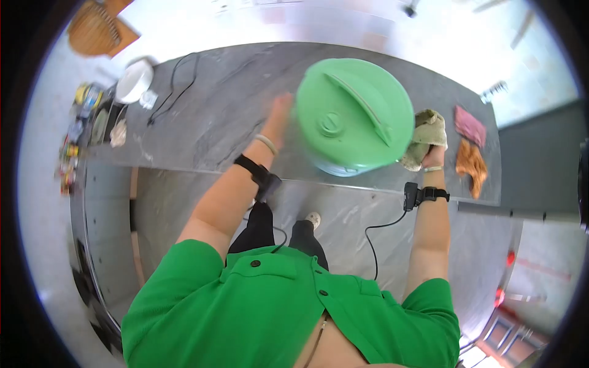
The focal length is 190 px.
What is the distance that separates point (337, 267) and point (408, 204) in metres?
1.196

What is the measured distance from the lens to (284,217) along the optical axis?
1.472m

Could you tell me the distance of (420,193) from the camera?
402mm

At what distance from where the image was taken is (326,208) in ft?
4.764

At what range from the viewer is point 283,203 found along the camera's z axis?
4.787 feet

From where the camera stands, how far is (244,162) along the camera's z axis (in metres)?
0.344

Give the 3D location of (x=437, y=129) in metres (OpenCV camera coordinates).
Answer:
(0.321, -0.139, 0.363)

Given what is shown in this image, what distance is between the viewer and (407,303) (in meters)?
0.236

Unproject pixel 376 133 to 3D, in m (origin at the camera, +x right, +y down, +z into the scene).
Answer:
(0.145, -0.108, 0.360)

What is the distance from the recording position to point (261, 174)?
368 millimetres

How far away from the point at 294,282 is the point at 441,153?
1.453ft

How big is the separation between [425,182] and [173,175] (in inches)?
76.42

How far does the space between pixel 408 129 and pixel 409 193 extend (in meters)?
0.152

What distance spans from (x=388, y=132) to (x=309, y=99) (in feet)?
0.572

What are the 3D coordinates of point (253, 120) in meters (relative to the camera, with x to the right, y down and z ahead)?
(-0.196, -0.245, 0.653)

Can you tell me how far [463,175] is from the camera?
0.623m

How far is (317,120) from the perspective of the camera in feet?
1.177
